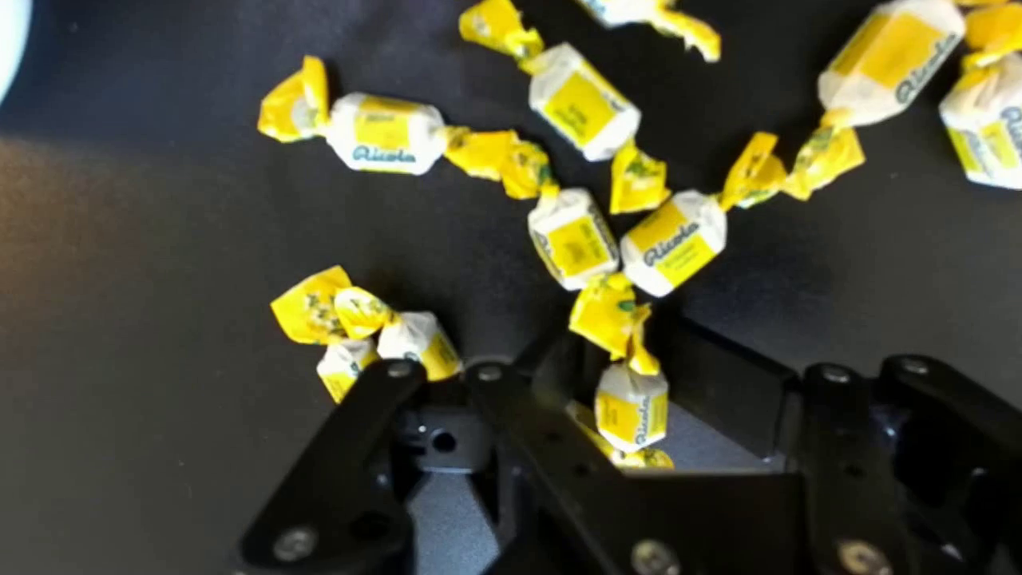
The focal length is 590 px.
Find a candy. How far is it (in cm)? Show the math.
Position in the image: (572, 238)
Opposite edges: (545, 188), (592, 276)
Size in pixels = √((592 − 545)² + (276 − 188)²) = 100 px
True size ≈ 2.3 cm
Depth = focal length × true size / size in pixels = 590 × 2.3 / 100 = 13.6 cm
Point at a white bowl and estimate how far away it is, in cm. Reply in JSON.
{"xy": [12, 50], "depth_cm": 12.3}
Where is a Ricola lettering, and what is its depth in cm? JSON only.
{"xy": [913, 82], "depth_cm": 11.3}
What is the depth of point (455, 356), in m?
0.164
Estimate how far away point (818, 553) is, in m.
0.071
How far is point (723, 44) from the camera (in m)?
0.127
